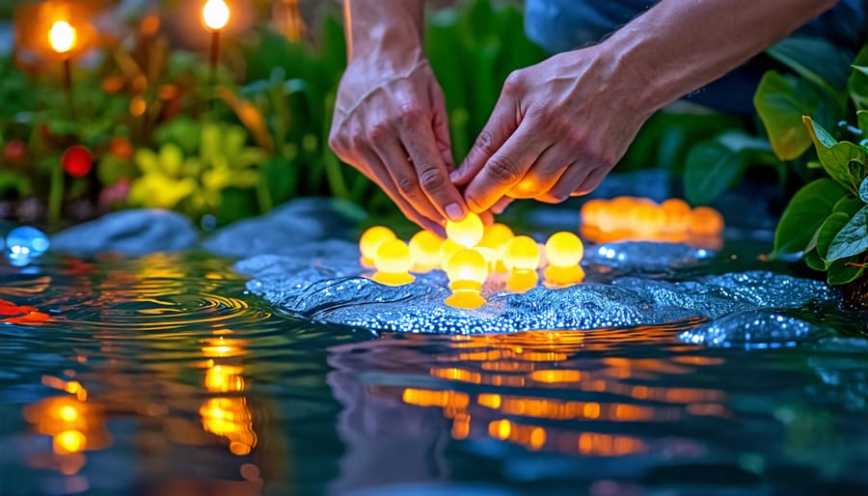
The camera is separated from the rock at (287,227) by 1.51 metres.
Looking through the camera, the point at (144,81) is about 1.89 metres away.
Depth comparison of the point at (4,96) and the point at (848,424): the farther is the point at (4,96).
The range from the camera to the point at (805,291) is 1.07 metres.
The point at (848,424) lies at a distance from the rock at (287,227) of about 0.83 metres.
